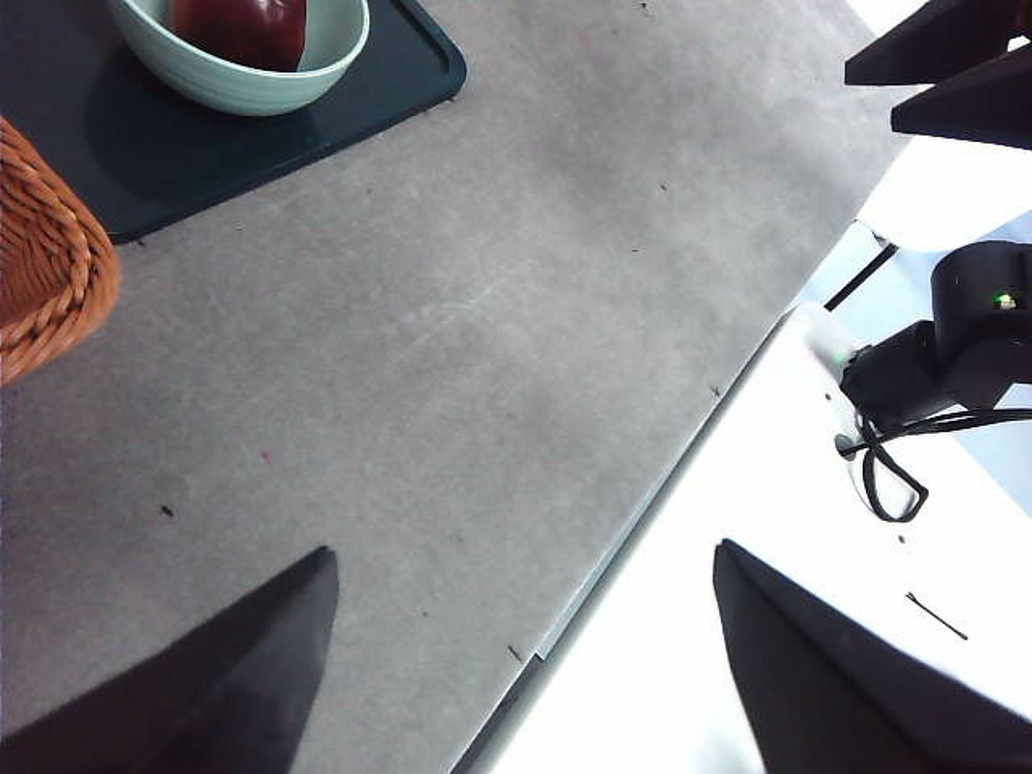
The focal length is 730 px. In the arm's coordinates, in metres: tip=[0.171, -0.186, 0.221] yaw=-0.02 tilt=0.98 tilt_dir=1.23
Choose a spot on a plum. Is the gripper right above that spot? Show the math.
Plum: at (242, 29)
Spot straight below the gripper: (308, 718)
Error right in the picture ≈ -0.086 m
Error up in the picture ≈ 0.278 m
Picture right, in the arm's axes = (cos(yaw), sin(yaw)) = (cos(-0.02), sin(-0.02)) = (1.000, -0.020)
Picture up, in the arm's axes = (-sin(yaw), cos(yaw)) = (0.020, 1.000)
Move = error right × picture right + error up × picture up = -0.086 × (1.000, -0.020) + 0.278 × (0.020, 1.000) = (-0.080, 0.280) m
Goal = tip + move = (0.171, -0.186) + (-0.080, 0.280) = (0.091, 0.094) m
Distance to move = √((-0.080)² + 0.280²) = 0.291 m
Lined up (within 0.02 m)? 0.291 ≥ 0.02, so no
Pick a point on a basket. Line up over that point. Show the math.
Basket: at (50, 257)
Spot straight below the gripper: (308, 718)
Error right in the picture ≈ -0.120 m
Error up in the picture ≈ 0.131 m
Picture right, in the arm's axes = (cos(yaw), sin(yaw)) = (cos(-0.02), sin(-0.02)) = (1.000, -0.020)
Picture up, in the arm's axes = (-sin(yaw), cos(yaw)) = (0.020, 1.000)
Move = error right × picture right + error up × picture up = -0.120 × (1.000, -0.020) + 0.131 × (0.020, 1.000) = (-0.117, 0.133) m
Goal = tip + move = (0.171, -0.186) + (-0.117, 0.133) = (0.054, -0.053) m
Distance to move = √((-0.117)² + 0.133²) = 0.177 m
Lined up already (within 0.02 m)? 0.177 ≥ 0.02, so no
